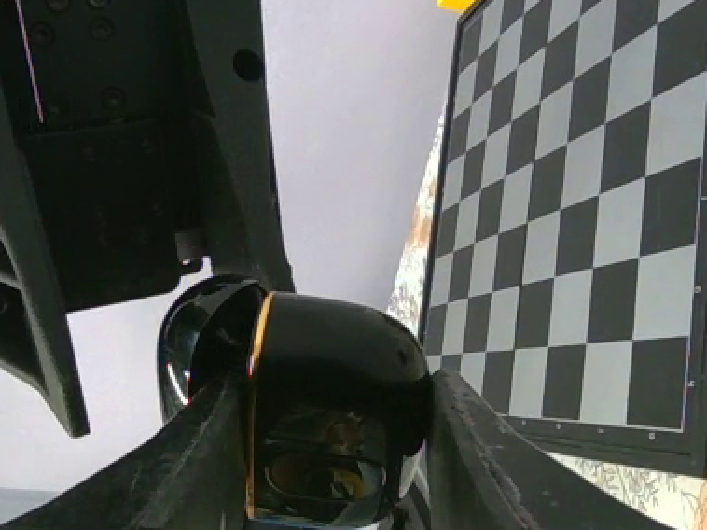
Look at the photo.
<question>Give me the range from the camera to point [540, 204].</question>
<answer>17.5 in</answer>
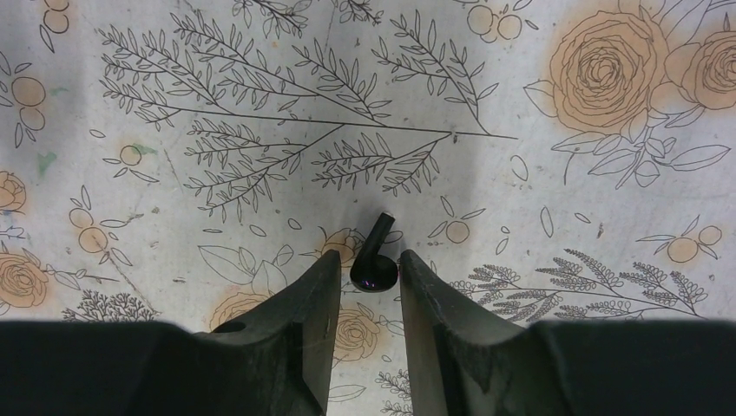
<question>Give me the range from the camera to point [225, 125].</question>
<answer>5.6 in</answer>
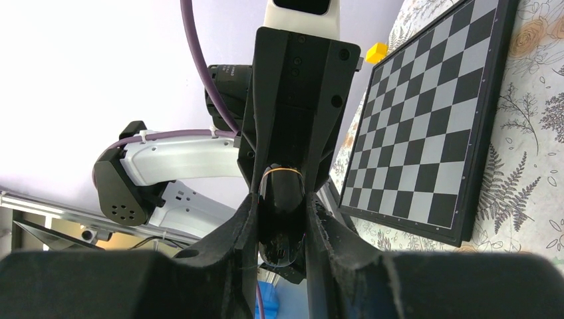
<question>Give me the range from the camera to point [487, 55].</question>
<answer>12.0 in</answer>
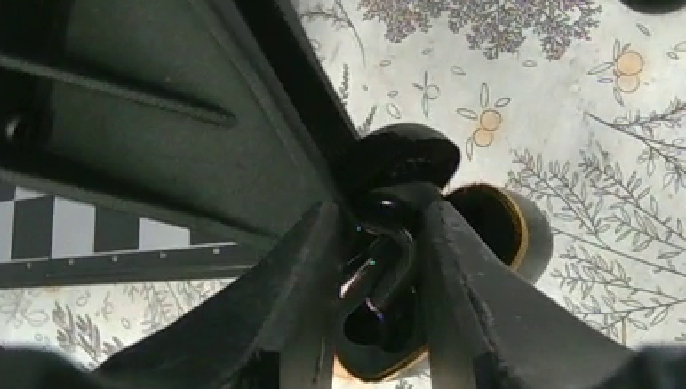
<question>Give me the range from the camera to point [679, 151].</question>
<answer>10.9 in</answer>
